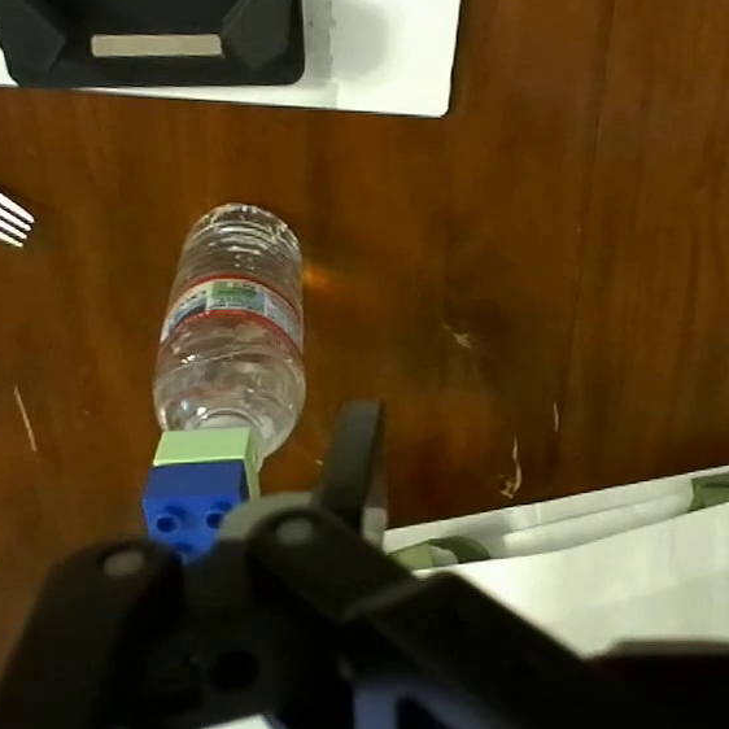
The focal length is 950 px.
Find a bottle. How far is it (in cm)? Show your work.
Location: (231, 339)
Endpoints: (164, 320), (301, 342)
Span in pixels = √((301 − 164)² + (342 − 320)²) = 139 px
Real span ≈ 5.8 cm
Depth = focal length × real span / span in pixels = 950 × 5.8 / 139 = 39.6 cm
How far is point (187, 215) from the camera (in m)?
0.511
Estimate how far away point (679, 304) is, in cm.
59.1
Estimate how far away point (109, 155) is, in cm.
48.7
